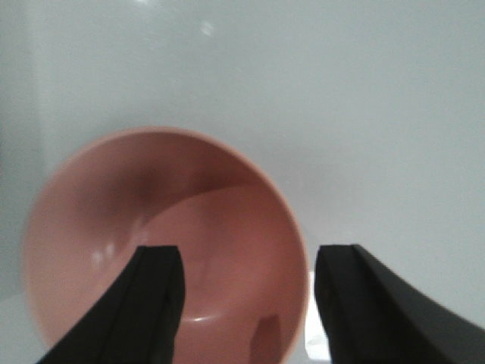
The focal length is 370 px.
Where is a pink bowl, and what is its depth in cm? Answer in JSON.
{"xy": [148, 186], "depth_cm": 21.4}
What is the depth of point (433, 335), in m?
0.070
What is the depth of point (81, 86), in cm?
24.7
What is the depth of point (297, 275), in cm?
18.0
